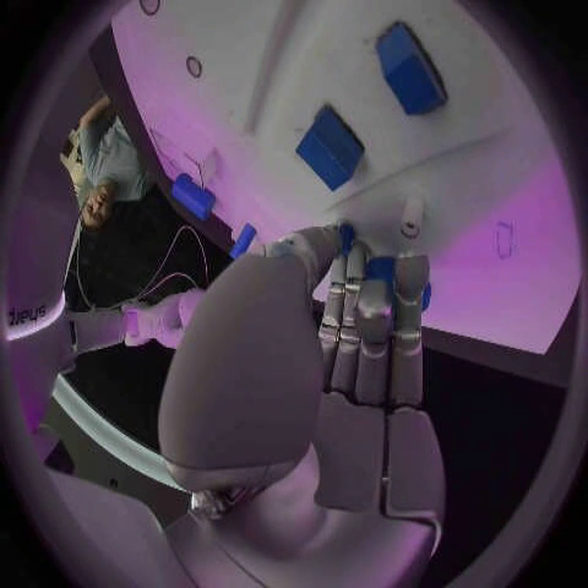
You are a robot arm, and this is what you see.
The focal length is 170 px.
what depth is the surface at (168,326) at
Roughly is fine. I'd estimate 32 cm.
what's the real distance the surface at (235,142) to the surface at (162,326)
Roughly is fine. My estimate is 39 cm.
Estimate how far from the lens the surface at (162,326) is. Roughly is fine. 32 cm, roughly.
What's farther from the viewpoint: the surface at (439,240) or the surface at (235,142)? My answer is the surface at (235,142).
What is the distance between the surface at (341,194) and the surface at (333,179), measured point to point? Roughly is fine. Roughly 3 cm in a straight line.
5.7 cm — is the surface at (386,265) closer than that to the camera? Nope.
